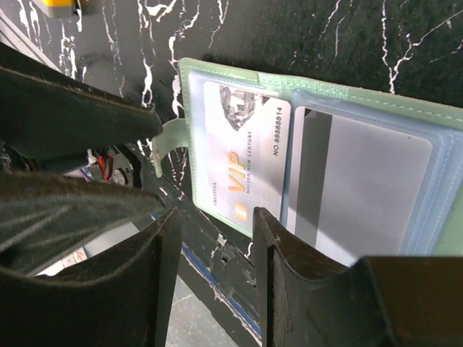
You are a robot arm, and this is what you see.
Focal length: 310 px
Query: If x were measured rightward from the left edge, which of the card holder at pixel 460,162 and the image centre would have the higher x, the centre or the object?
1) the object
2) the centre
Result: 1) the object
Query: Would turning the camera left swing it toward or away from the card holder at pixel 460,162?
1) away from
2) toward
Result: 1) away from
